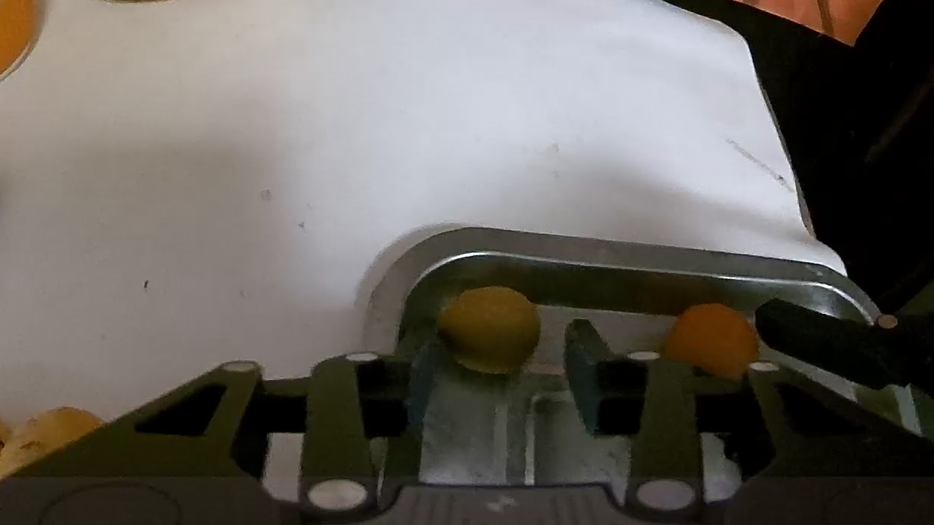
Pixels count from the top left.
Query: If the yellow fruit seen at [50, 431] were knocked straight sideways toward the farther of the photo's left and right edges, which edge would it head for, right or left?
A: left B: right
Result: B
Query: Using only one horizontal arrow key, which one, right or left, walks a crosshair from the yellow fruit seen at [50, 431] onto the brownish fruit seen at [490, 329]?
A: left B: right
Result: B
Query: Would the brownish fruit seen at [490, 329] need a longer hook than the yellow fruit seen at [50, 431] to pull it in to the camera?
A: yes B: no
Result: A
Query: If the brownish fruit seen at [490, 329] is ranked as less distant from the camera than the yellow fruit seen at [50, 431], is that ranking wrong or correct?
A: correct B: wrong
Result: B
